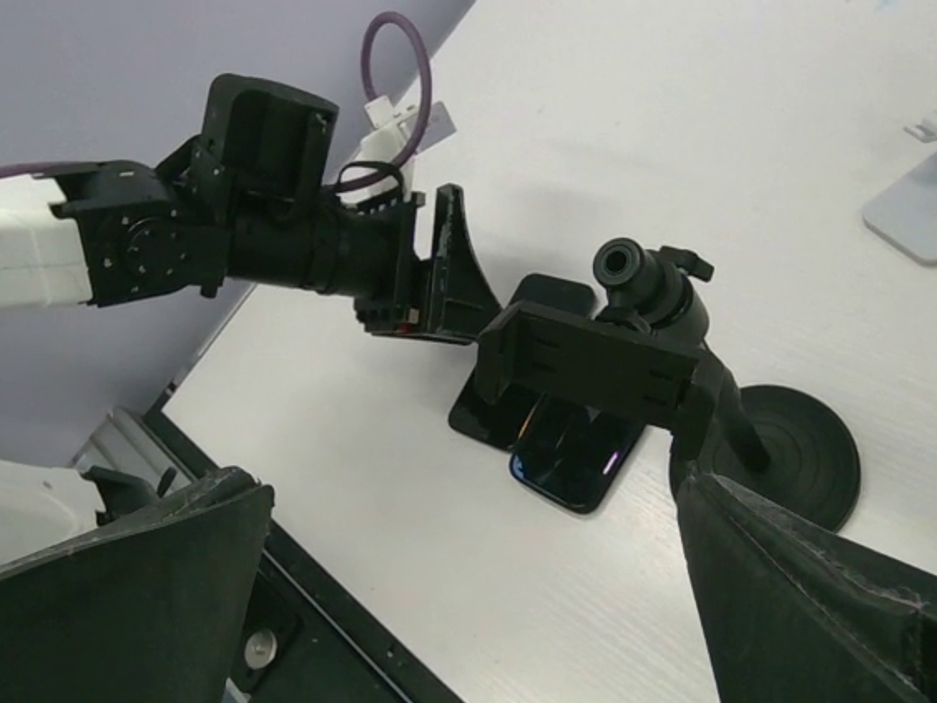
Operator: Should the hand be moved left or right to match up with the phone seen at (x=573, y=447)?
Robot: I'd say right.
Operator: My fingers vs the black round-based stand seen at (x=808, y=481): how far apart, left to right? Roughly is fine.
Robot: Should be 19 cm right.
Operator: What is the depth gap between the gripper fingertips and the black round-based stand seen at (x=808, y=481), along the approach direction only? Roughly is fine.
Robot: 15 cm ahead.
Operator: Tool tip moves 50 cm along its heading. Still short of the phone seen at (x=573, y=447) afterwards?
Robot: Nope.
